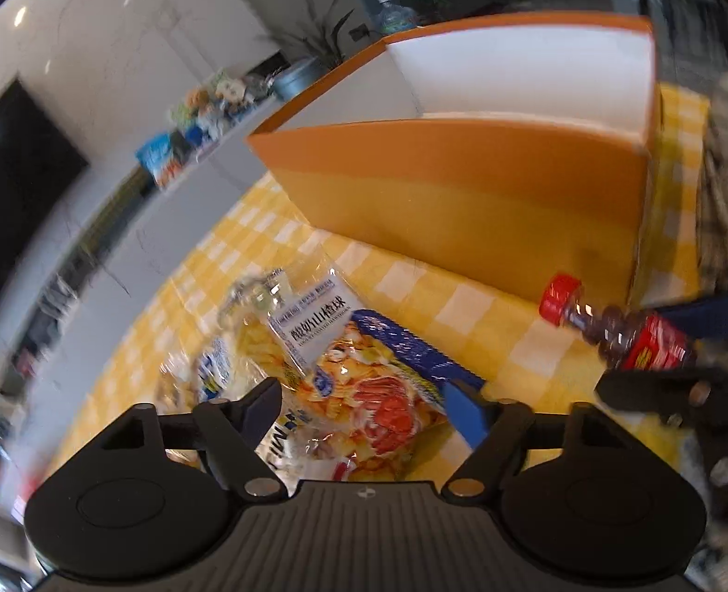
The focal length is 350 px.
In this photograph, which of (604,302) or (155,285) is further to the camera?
(155,285)

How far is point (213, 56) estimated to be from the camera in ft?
4.454

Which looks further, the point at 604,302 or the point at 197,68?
the point at 197,68

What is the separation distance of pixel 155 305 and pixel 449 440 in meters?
0.407

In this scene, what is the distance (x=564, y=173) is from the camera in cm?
9.4

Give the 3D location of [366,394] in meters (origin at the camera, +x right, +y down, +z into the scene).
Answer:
(0.001, 0.042, 0.146)

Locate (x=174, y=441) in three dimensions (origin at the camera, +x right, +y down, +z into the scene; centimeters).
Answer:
(-5.3, 4.0, 8.1)

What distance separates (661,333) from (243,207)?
0.454m

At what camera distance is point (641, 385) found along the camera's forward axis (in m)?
0.070

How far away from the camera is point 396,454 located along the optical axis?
134 mm

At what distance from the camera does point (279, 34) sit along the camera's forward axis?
1.511 m

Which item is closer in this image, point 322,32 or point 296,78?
point 296,78

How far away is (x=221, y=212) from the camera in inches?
59.05

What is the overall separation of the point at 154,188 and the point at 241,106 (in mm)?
598

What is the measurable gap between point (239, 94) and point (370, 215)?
1.689m

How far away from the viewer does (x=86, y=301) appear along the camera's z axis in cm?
118.5

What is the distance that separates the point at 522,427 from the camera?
0.078m
